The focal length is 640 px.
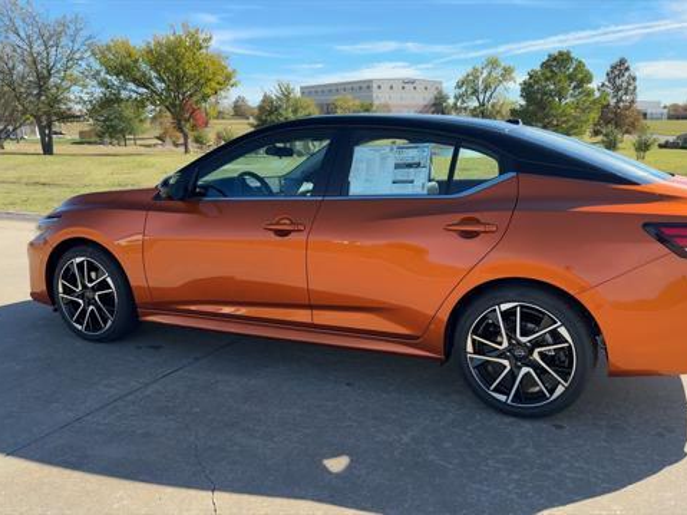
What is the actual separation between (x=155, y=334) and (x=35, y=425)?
1.52m

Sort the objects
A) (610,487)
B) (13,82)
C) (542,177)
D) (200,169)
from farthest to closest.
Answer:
(13,82) > (200,169) > (542,177) > (610,487)

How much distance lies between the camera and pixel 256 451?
3.18 meters

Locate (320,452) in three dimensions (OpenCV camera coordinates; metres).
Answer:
(-0.11, 0.96, 3.15)

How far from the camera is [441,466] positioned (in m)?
2.98

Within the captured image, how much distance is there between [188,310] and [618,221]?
2.80 meters

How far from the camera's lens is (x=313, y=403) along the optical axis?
371cm

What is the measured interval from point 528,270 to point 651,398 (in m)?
1.26

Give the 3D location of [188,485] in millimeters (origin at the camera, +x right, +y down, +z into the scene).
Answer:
(-694, 1026, 2910)

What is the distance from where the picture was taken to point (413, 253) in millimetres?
3516

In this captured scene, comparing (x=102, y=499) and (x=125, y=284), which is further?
(x=125, y=284)

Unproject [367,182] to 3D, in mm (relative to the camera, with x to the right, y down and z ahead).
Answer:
(147, -444, 3783)

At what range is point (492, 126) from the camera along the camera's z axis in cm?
370

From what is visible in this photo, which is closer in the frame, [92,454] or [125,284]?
[92,454]

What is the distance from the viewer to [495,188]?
133 inches

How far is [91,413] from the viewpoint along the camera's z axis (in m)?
3.64

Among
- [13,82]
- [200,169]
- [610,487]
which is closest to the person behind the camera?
[610,487]

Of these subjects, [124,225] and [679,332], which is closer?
[679,332]

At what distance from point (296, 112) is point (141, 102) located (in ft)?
58.1

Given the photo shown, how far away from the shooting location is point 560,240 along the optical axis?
125 inches

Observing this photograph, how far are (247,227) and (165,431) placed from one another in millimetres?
1313

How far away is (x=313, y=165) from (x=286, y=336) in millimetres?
1081

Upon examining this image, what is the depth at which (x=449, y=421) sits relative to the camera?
3.45m
